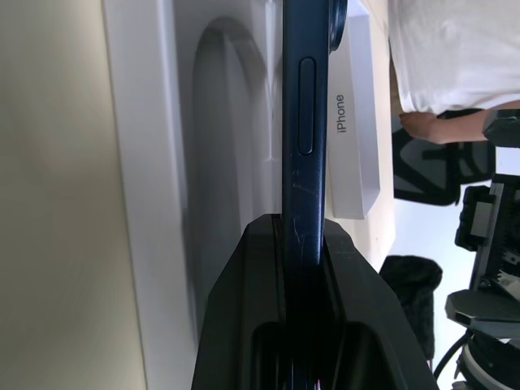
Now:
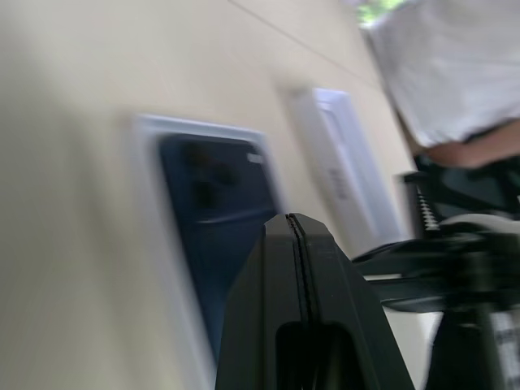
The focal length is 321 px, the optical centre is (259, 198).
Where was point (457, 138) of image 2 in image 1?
[436, 111]
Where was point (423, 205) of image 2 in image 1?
moved
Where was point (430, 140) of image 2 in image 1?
[411, 105]
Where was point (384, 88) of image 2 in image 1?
[388, 36]
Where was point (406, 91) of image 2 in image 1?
[408, 47]
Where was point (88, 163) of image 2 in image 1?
out of view
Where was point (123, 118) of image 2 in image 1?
out of view
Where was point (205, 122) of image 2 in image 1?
out of view
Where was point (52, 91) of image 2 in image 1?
out of view
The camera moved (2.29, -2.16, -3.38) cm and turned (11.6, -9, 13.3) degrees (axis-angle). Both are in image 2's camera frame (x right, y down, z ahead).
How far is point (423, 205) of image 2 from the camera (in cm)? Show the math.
Same point in image 1: it moved, so can't triangulate
Depth by eye ≈ 18.2 cm
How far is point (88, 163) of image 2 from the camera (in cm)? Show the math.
Same point in image 1: out of view, so can't triangulate
Depth by eye ≈ 11.8 cm
